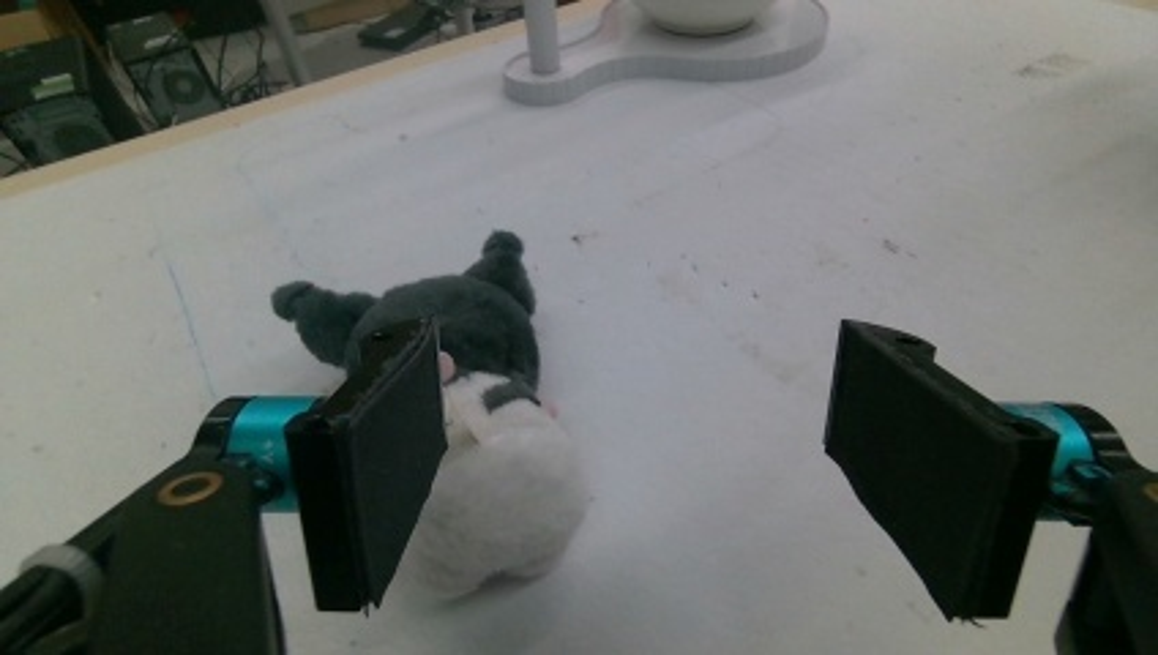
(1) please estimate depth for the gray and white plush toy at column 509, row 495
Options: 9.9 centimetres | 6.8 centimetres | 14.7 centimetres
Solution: 14.7 centimetres
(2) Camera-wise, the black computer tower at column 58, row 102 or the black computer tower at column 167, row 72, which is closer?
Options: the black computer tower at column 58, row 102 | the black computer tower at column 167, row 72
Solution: the black computer tower at column 58, row 102
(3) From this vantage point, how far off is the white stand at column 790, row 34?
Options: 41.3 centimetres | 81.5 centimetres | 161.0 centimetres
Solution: 41.3 centimetres
